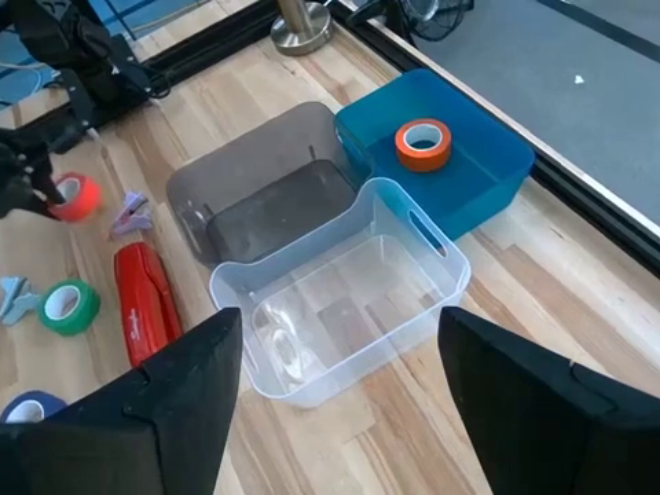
<question>Could you check if the blue tray at [481, 169] is to the left or right of the red tape roll at [81, 191] in this image?</question>
<answer>Right</answer>
<question>The orange roll at [424, 139] stays where it is. Does the red tape roll at [81, 191] need to be moved left or right to reach it?</question>
<answer>Right</answer>
<question>Does the orange roll at [424, 139] come in wider than 0.03 m?</question>
<answer>Yep</answer>
